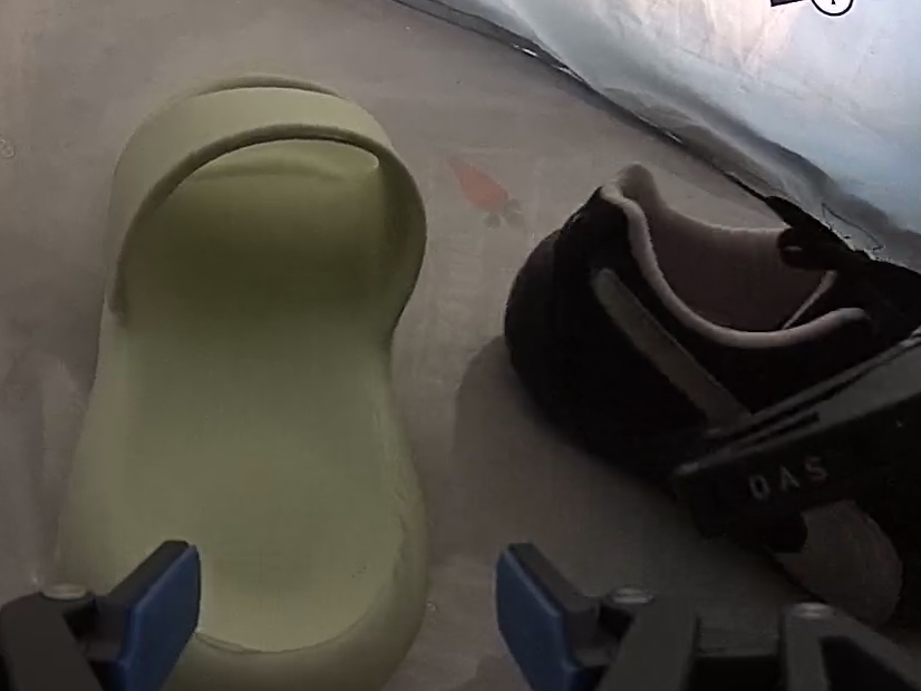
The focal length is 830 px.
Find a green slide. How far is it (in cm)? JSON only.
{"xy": [267, 216], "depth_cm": 28.0}
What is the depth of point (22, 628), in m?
0.087
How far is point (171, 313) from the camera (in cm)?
25.0
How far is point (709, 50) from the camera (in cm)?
45.3
